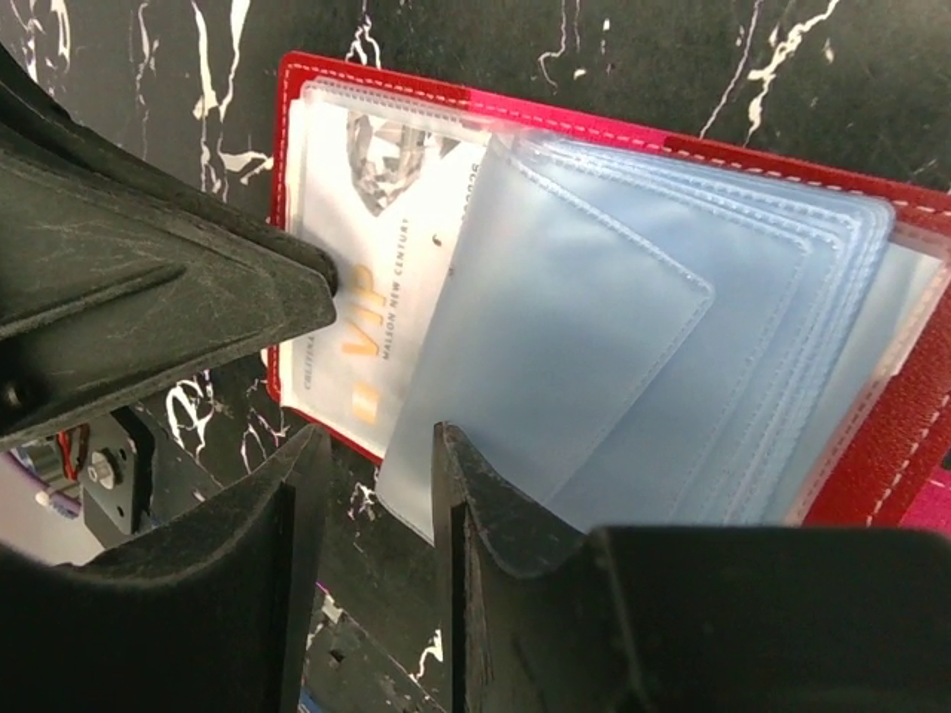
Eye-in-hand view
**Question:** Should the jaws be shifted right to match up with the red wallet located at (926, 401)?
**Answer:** Yes.

